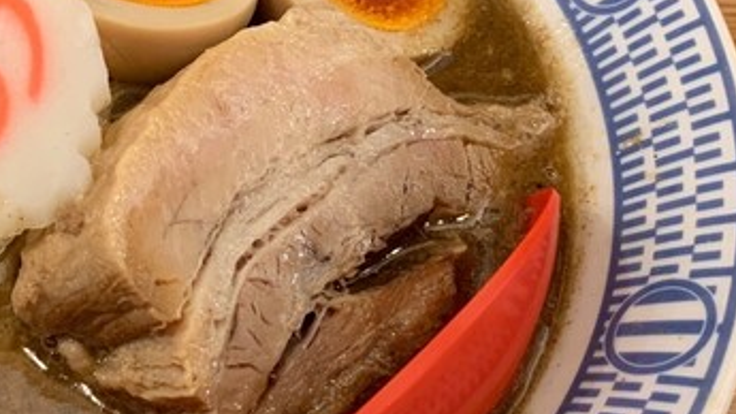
[request] For this image, determine the depth of the spot at pixel (681, 139). A rough figure will do.
[reply] 0.40 meters
[request] How far would I have to move to get from the spot at pixel (265, 235) to the spot at pixel (254, 188) in a straight line? A rough figure will do.
[reply] 0.01 meters
[request] what's the real distance the pork belly slice seen at (252, 214) to the spot at pixel (681, 139)
A rough figure will do.
[reply] 0.09 meters
[request] At what distance from the camera does the pork belly slice seen at (252, 214) appear? A rough figure will do.
[reply] 0.38 meters
[request] Estimate the camera's range to the spot at pixel (254, 188). A rough figure will do.
[reply] 0.39 meters
